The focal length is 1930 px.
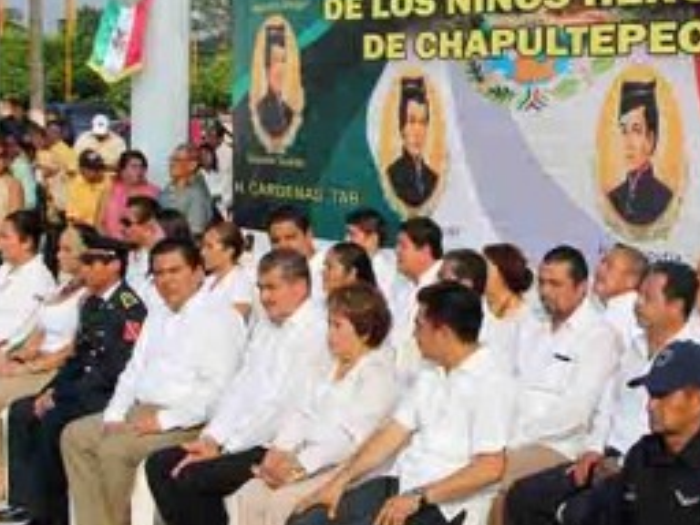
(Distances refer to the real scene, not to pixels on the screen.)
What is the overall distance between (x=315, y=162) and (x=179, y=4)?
2.49 m

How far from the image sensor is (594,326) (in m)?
7.11

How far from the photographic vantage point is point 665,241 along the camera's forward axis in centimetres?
828

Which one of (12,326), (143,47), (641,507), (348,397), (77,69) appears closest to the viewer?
(641,507)

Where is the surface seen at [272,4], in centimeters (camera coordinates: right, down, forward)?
(-44, -149, 1127)

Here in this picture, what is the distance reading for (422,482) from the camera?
6.16 metres

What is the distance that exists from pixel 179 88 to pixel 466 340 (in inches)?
279

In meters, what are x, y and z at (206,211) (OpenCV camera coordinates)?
(-0.91, -0.32, 12.48)

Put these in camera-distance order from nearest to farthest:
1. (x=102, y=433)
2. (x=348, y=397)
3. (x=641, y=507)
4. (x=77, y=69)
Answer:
1. (x=641, y=507)
2. (x=348, y=397)
3. (x=102, y=433)
4. (x=77, y=69)

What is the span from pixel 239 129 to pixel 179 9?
5.10 feet

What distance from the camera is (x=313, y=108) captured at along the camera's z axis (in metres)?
10.9

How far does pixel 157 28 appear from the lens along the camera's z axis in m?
12.7

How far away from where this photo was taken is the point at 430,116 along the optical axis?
986 cm

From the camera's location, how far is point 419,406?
6.25 meters

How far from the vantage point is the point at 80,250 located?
8.68 meters

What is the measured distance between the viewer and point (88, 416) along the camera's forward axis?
8111mm

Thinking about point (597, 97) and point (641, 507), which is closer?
point (641, 507)

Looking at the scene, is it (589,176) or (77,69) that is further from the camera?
(77,69)

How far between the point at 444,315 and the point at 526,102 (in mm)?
3187

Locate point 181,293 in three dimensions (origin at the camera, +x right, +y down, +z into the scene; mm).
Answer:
(-668, 127, 7814)

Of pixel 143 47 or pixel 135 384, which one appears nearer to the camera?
pixel 135 384

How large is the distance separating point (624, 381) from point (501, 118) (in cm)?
257

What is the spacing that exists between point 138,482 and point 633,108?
2744 millimetres
